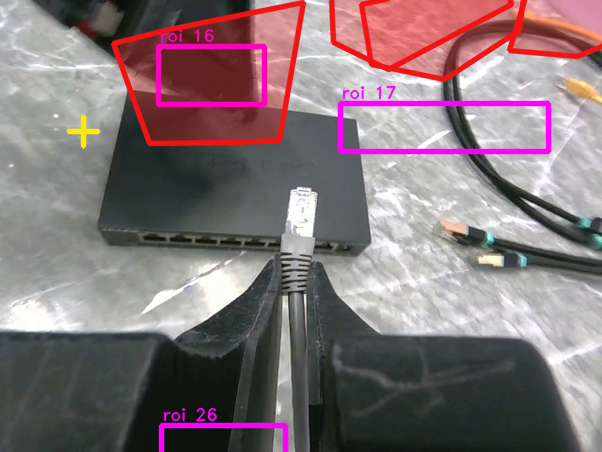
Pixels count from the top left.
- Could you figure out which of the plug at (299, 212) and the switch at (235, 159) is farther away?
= switch
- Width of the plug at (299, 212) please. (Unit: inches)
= 0.5
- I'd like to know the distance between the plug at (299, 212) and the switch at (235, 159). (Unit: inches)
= 4.1
